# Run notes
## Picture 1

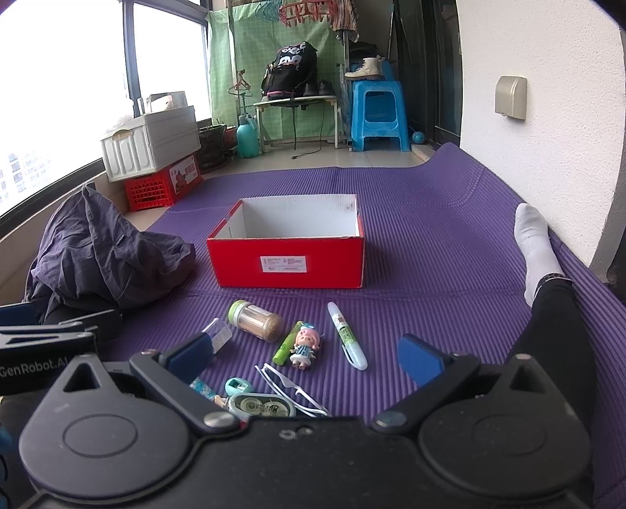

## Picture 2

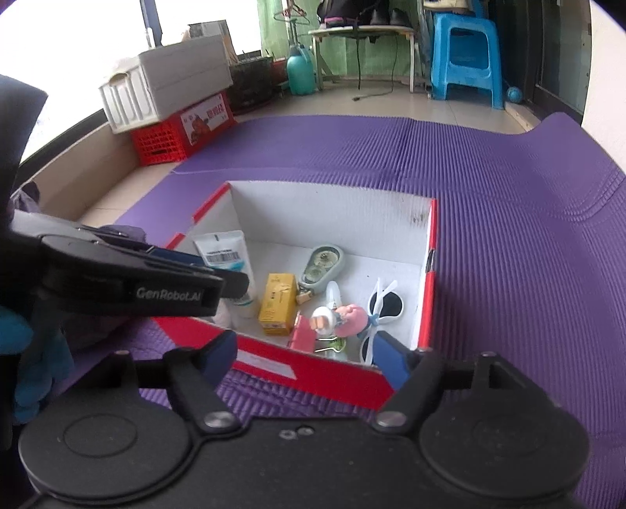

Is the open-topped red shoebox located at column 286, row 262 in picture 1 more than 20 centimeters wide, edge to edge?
yes
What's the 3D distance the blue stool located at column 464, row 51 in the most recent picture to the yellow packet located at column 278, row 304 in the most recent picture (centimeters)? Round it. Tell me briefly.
Close to 140 centimeters.
